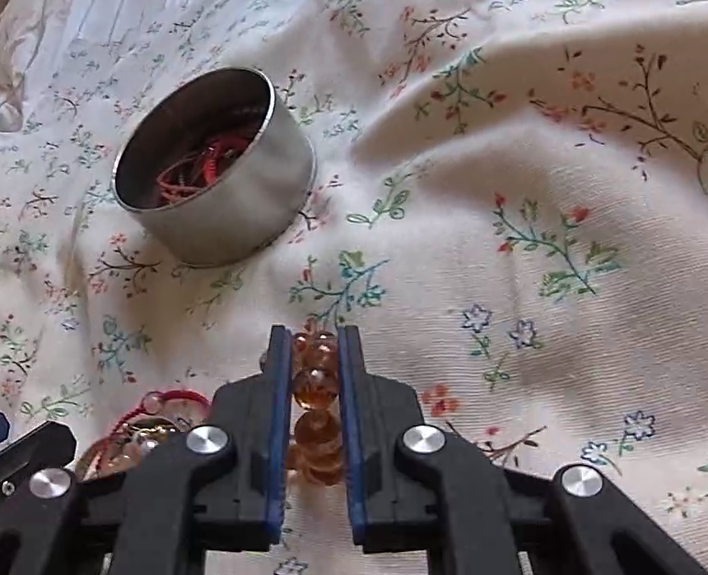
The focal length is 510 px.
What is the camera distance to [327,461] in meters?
0.132

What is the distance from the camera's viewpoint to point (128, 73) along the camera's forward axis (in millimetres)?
456

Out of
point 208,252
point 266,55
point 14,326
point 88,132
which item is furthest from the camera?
point 88,132

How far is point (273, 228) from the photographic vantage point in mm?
239

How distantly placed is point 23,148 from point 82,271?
1.104 feet

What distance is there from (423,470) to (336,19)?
10.81 inches

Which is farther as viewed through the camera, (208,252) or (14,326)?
(14,326)

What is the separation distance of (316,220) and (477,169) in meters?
0.080

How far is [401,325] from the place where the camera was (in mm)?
173

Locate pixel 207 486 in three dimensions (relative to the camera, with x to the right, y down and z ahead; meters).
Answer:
(-0.023, 0.032, 0.074)

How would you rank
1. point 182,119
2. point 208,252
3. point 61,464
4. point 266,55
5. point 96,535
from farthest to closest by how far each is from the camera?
point 266,55
point 182,119
point 208,252
point 61,464
point 96,535

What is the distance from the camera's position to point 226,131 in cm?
27.5

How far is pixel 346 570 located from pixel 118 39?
27.43 inches

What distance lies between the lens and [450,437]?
0.083 meters

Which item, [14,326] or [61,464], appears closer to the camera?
[61,464]

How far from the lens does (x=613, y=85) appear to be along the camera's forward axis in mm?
153

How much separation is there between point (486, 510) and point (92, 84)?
2.190ft

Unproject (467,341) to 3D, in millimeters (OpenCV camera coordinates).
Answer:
(36, 18, 160)

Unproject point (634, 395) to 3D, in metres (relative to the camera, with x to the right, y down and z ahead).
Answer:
(0.078, 0.032, 0.124)

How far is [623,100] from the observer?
0.504ft

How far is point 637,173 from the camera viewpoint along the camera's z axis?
14.3cm

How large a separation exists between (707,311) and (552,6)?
0.141m

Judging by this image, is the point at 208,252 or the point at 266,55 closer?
the point at 208,252
